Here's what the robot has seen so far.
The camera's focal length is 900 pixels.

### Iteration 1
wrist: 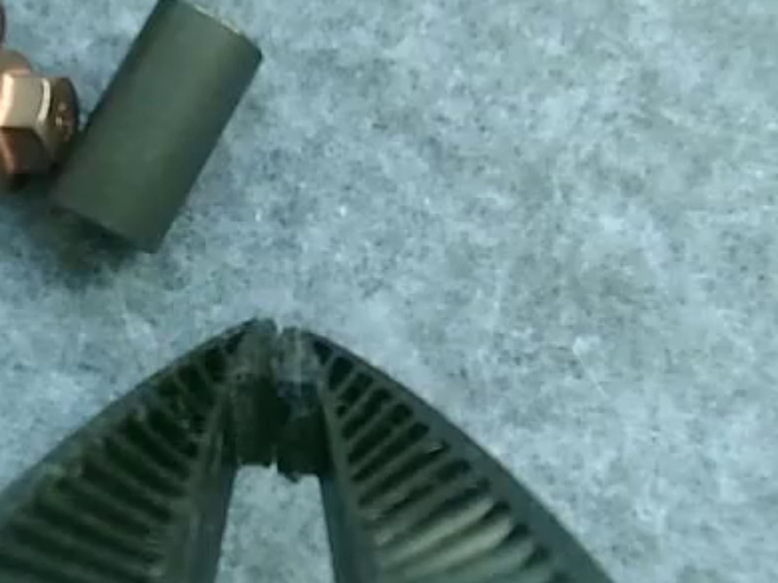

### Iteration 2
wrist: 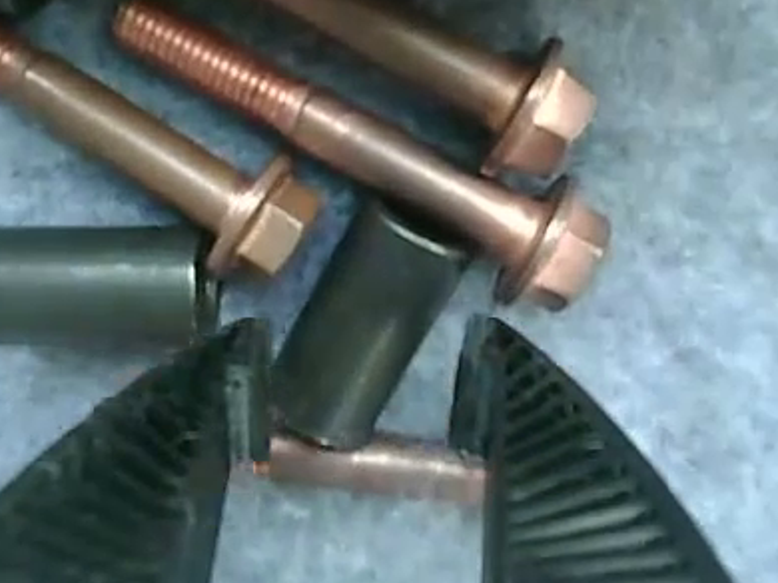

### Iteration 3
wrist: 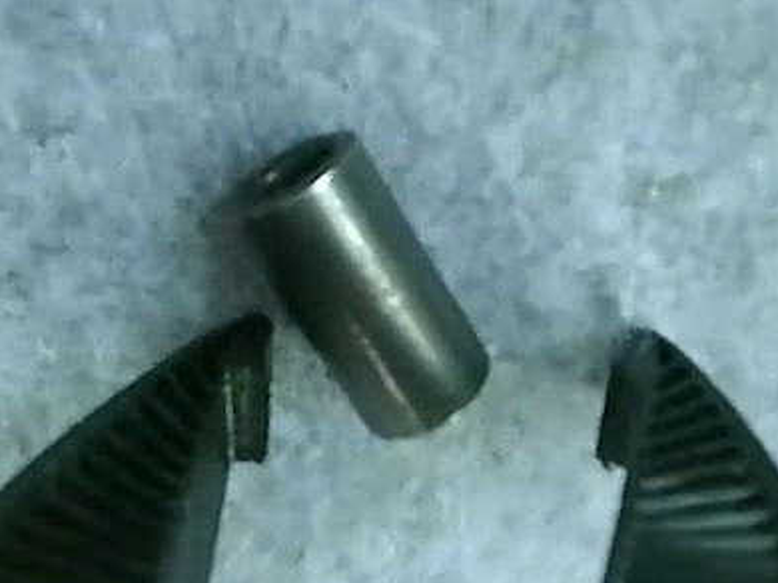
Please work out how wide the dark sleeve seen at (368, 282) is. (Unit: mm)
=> 17mm
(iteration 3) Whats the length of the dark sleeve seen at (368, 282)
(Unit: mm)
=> 37mm
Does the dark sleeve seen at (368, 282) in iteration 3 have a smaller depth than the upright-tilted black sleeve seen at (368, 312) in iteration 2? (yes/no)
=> Yes
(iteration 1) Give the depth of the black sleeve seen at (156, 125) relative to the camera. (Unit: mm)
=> 124mm
